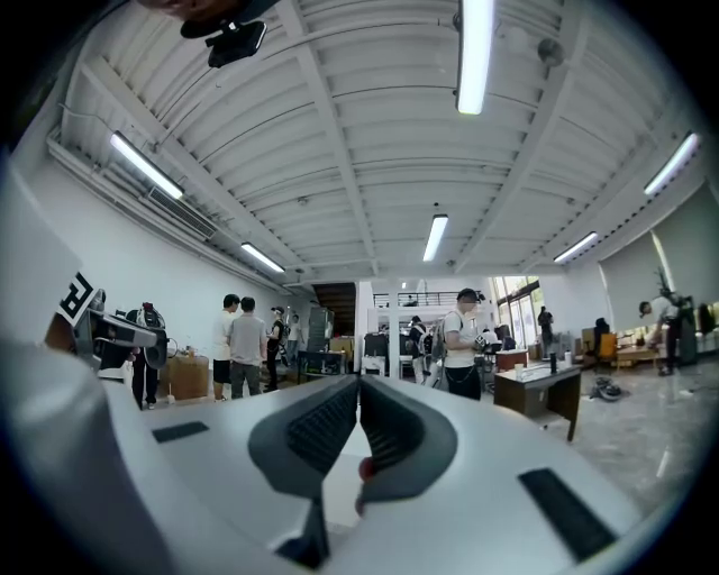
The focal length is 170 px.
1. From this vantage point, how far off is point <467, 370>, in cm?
136.1 cm from the camera.
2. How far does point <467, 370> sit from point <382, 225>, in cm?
Roughly 216.4 cm.
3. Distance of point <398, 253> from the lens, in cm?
Close to 325.5 cm.
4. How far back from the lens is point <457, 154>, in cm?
Depth: 128.7 cm.
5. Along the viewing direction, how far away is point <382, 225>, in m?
The depth is 2.471 m.
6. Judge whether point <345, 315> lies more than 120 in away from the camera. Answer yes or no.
Yes
